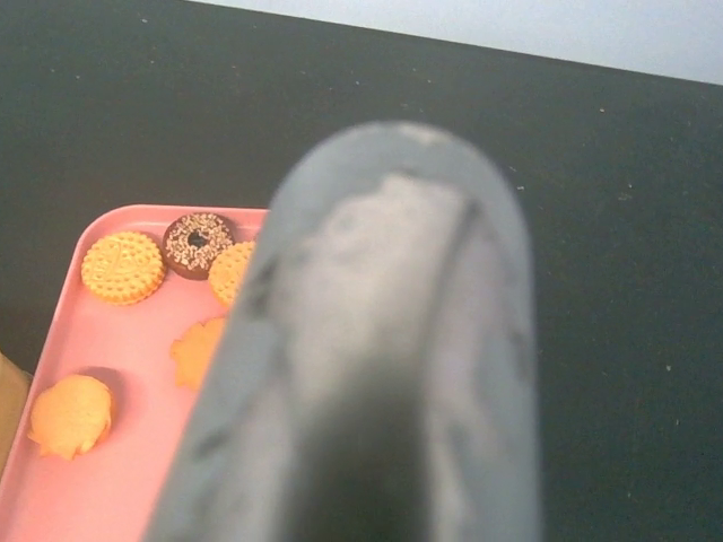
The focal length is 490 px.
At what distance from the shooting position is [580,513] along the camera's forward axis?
0.840 feet

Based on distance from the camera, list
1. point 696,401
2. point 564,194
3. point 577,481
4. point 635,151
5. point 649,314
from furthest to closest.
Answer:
point 635,151 → point 564,194 → point 649,314 → point 696,401 → point 577,481

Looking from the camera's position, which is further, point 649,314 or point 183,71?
point 183,71

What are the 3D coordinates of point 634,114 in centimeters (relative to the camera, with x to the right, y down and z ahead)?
(23.9, -13.8, 44.8)

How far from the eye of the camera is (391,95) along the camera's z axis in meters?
0.419

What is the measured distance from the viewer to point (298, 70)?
42.3 centimetres

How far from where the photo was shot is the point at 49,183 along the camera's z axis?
320 millimetres

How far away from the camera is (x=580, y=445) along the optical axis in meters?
0.276

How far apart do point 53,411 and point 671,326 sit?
364 mm

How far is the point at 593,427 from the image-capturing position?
283 millimetres

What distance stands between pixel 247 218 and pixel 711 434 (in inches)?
11.88

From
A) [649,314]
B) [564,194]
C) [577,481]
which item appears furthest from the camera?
[564,194]

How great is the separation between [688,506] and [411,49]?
40.3 cm

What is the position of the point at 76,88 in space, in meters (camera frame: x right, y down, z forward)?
(-0.230, -0.147, 0.375)

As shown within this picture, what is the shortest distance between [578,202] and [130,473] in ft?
1.135

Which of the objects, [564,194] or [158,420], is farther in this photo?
[564,194]

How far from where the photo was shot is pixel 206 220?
0.298 m

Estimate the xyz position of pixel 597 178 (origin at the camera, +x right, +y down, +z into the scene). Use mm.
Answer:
(182, -72, 394)

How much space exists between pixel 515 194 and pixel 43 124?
35.9cm

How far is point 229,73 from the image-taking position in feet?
1.342

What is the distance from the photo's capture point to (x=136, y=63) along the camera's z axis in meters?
0.401

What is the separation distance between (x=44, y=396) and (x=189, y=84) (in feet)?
0.897

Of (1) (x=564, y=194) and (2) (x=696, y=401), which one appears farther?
(1) (x=564, y=194)
